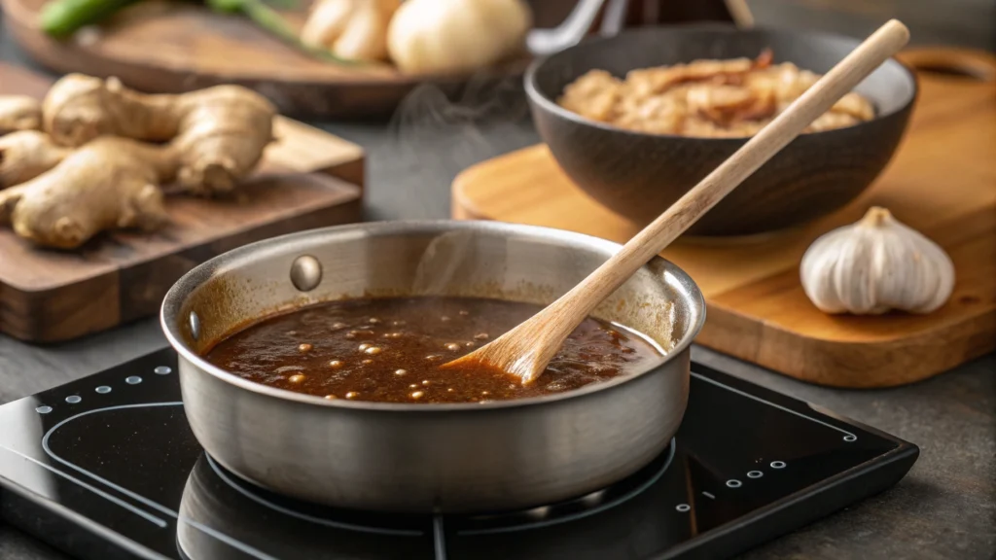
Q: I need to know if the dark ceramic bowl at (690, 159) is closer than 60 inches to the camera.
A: yes
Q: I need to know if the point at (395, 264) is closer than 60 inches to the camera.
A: yes
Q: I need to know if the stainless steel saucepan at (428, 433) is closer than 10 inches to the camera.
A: no
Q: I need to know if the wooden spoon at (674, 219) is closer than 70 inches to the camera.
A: yes
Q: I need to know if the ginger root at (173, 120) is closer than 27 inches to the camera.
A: no
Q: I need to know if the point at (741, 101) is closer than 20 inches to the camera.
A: no
